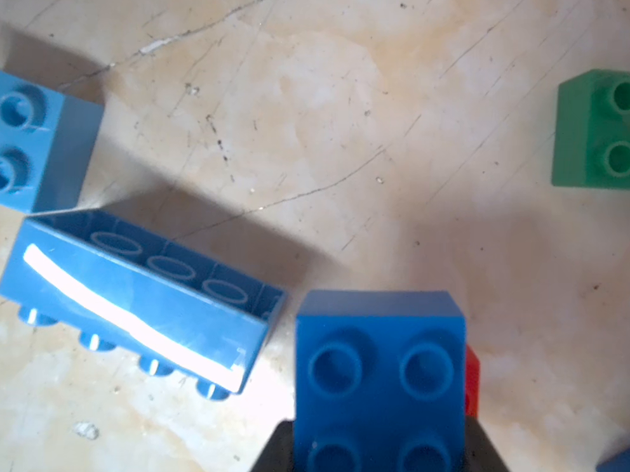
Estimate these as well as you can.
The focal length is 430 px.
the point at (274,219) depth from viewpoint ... 14 centimetres
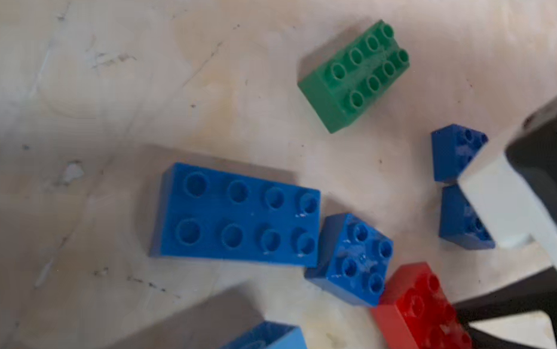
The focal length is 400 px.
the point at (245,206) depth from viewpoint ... 17 centimetres
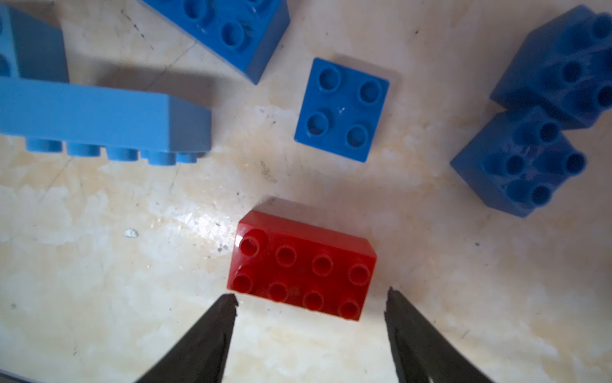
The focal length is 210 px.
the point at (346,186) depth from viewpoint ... 11 centimetres
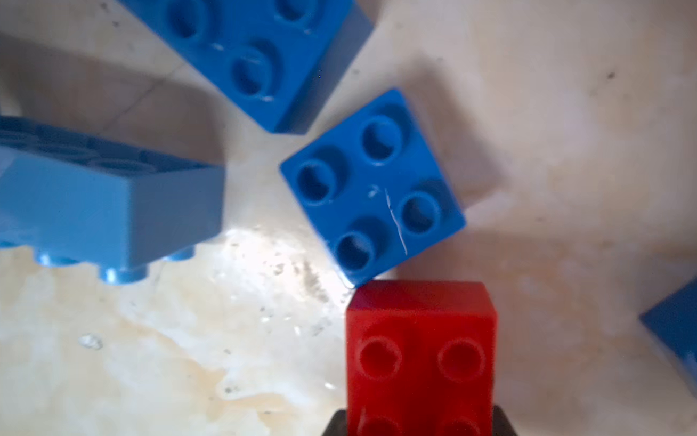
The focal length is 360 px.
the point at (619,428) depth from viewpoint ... 9 centimetres
